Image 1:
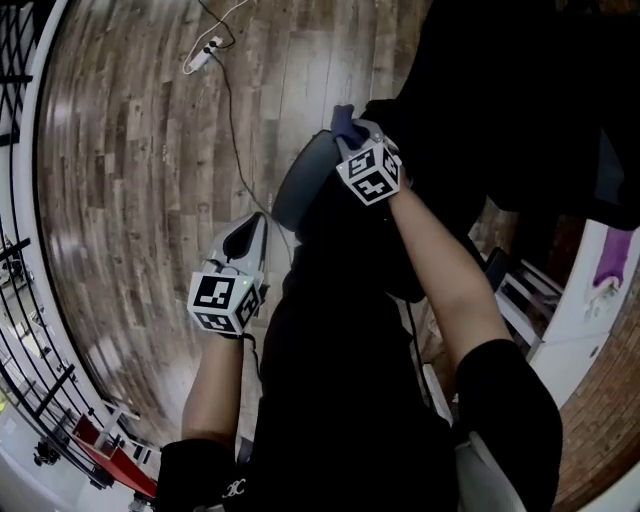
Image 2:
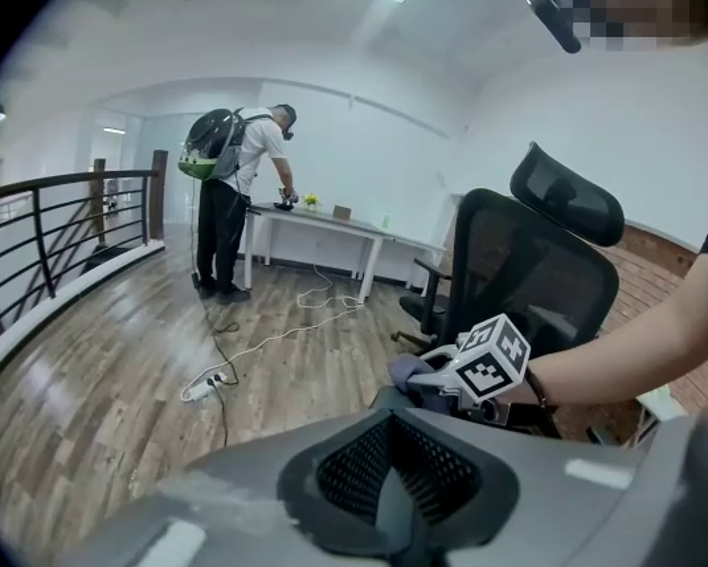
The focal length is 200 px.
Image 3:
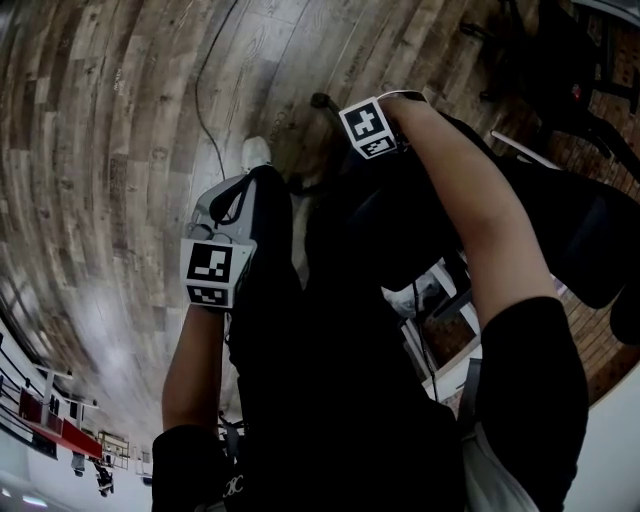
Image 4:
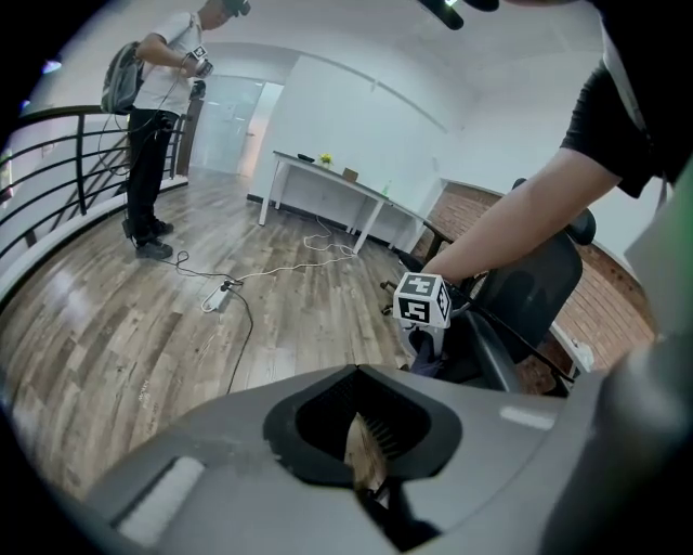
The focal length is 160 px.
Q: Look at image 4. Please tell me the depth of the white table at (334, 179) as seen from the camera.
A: approximately 137.5 centimeters
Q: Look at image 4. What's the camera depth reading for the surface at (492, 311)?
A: approximately 39.6 centimeters
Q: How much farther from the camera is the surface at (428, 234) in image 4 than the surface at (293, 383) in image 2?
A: 131.4 centimeters
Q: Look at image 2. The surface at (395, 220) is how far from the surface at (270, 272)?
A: approximately 157.7 centimeters
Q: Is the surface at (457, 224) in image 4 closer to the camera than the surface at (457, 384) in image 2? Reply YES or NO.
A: NO
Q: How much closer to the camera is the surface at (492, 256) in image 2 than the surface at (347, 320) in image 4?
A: 68.4 centimeters
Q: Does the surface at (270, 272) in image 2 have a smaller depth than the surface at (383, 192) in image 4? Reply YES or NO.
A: NO
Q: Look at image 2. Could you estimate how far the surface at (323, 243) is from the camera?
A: approximately 246.3 centimeters
